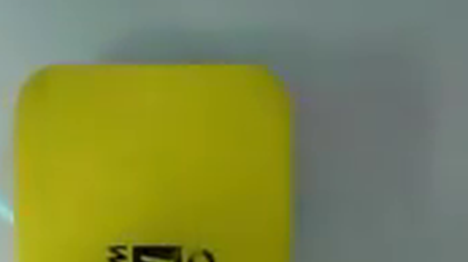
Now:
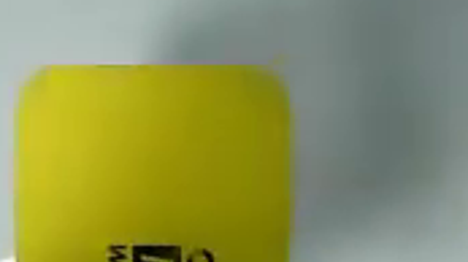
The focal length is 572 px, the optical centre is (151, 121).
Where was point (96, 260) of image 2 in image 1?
moved
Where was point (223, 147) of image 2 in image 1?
moved
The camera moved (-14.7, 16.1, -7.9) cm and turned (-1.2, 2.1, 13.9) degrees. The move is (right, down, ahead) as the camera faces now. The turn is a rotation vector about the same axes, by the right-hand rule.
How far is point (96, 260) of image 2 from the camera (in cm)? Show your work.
In image 1: it moved, so can't triangulate
Estimated depth ≈ 9.5 cm
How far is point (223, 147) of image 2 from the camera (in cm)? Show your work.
In image 1: it moved, so can't triangulate
Estimated depth ≈ 9.7 cm
